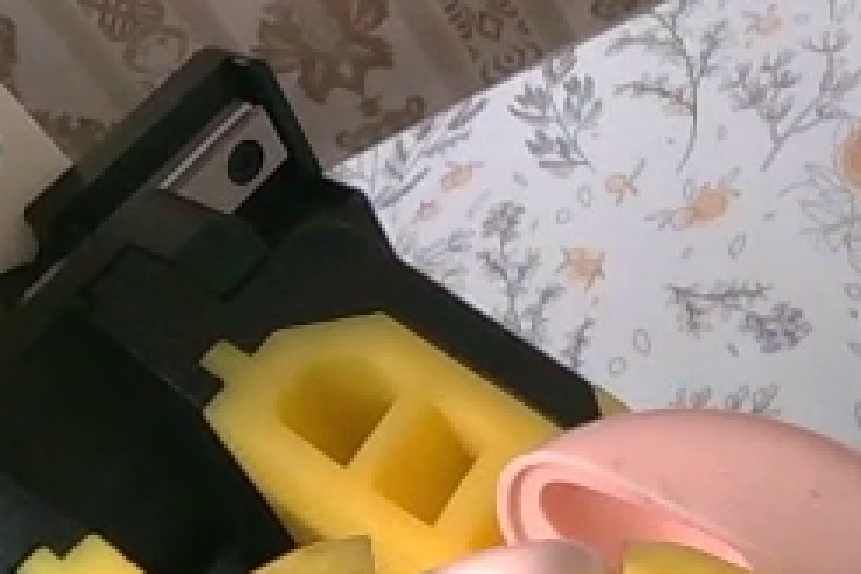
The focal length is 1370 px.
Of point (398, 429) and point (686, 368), point (398, 429) is higher.
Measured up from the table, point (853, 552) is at 22.2 cm.
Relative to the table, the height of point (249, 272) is 23.1 cm.
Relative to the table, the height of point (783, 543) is 22.4 cm.
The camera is 31.2 cm above the table.
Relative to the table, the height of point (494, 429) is 21.7 cm.
